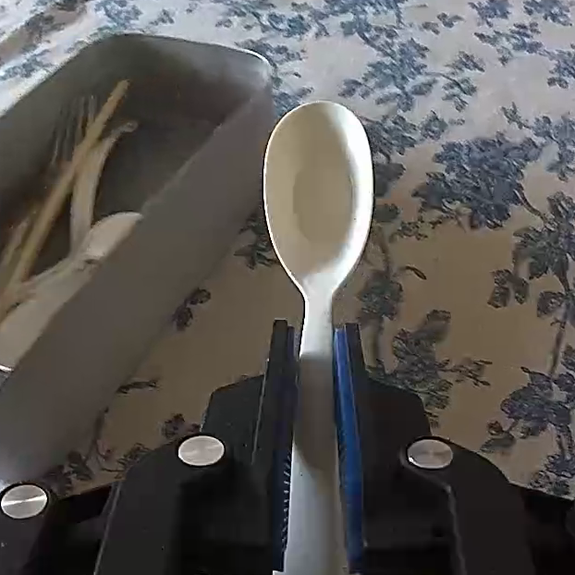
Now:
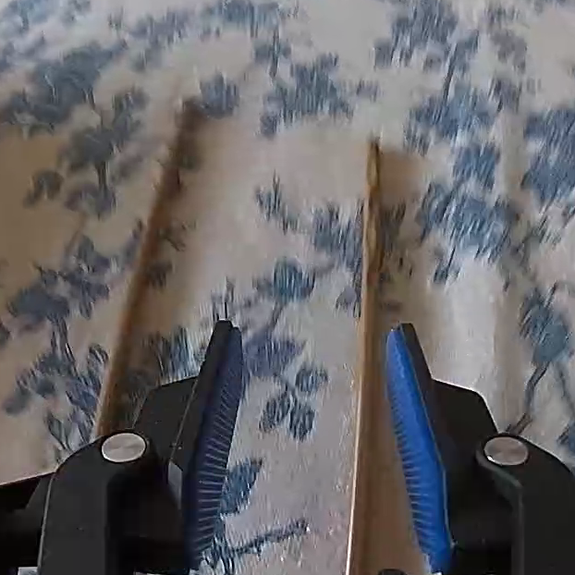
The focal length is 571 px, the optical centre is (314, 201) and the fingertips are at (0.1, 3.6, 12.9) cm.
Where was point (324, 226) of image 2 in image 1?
out of view
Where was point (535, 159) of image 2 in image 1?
out of view
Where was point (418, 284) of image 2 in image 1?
out of view
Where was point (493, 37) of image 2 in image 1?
out of view
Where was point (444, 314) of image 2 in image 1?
out of view
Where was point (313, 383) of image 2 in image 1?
out of view
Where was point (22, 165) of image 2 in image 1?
[474, 260]
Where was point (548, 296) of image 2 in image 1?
out of view
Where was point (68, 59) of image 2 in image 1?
[479, 148]
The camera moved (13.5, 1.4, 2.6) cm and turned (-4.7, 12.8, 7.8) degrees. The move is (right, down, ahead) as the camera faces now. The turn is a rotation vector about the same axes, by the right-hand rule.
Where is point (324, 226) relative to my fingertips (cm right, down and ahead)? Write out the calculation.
Match in image 1: out of view, so can't triangulate
Depth by eye: about 18.9 cm
Right of the camera = (x - centre x) * depth / focal length = (324 - 314) * 18.9 / 571 = 0.3 cm
Down from the camera = (y - centre y) * depth / focal length = (226 - 201) * 18.9 / 571 = 0.8 cm
From the fingertips = (right, down, depth) - fingertips = (0.3, 0.8, 18.9) - (0.1, 3.6, 12.9) = (0.2, -2.8, 6.0) cm
Would the fingertips close on that exact spot? no
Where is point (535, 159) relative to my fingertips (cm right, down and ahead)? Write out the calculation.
Match in image 1: out of view, so can't triangulate
Depth by eye: about 20.6 cm
Right of the camera: about 8.5 cm
Down from the camera: about -1.6 cm
From the fingertips = (right, down, depth) - fingertips = (8.5, -1.6, 20.6) - (0.1, 3.6, 12.9) = (8.4, -5.2, 7.7) cm
Would the fingertips close on that exact spot? no
